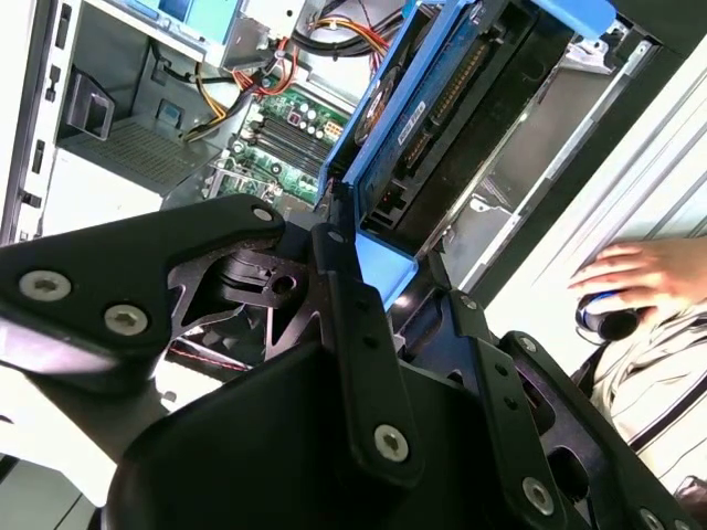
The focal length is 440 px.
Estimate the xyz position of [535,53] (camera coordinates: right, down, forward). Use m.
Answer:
(0.053, -0.060, 0.124)

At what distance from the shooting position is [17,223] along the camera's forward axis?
0.328 metres

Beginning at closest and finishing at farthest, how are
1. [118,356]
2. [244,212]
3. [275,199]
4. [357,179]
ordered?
[118,356] → [244,212] → [357,179] → [275,199]

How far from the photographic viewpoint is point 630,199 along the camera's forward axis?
0.472 meters

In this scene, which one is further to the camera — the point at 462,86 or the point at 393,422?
the point at 462,86

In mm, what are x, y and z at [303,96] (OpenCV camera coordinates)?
(-47, -161, 423)

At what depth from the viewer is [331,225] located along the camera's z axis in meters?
0.121

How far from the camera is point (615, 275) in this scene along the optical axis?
479 millimetres

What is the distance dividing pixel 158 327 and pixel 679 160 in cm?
54.7

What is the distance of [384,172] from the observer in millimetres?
148

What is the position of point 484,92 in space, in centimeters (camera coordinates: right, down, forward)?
(4.0, -5.1, 13.1)

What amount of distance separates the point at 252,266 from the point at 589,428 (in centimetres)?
8.5

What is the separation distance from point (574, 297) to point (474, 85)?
47.2cm

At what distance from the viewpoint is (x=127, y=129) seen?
0.388m

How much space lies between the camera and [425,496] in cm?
6.7

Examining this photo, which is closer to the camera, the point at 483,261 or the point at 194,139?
the point at 483,261

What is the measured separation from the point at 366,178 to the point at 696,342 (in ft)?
2.034

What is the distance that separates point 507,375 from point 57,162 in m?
0.347

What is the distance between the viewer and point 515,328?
1.815ft

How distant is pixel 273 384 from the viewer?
73 millimetres

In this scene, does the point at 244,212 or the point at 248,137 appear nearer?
the point at 244,212

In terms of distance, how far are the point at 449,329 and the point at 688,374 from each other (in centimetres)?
65.3

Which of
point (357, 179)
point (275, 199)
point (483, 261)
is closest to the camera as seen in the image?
point (357, 179)
